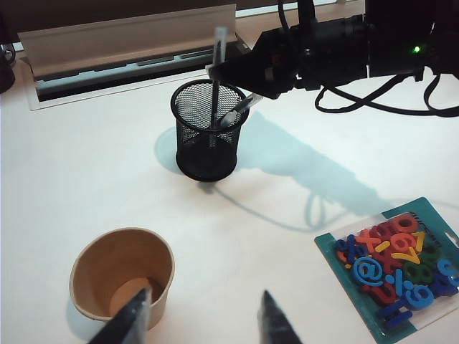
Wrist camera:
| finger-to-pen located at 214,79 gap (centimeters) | 28.7 |
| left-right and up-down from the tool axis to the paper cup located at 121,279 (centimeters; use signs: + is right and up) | [-10.4, -16.8] |
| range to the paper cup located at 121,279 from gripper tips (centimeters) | 25.7 |
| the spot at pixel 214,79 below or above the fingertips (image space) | above |
